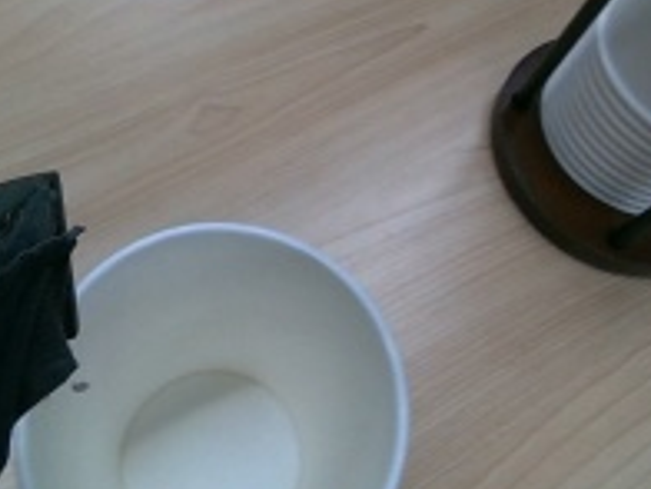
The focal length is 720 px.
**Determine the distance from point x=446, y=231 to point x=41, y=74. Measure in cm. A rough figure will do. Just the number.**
17

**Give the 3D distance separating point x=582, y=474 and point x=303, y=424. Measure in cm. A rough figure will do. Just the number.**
9

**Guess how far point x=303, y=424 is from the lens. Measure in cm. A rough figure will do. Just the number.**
22

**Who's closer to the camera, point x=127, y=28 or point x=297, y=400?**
point x=297, y=400

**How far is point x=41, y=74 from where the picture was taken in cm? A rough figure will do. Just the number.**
27

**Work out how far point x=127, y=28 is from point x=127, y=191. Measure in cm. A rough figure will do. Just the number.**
7

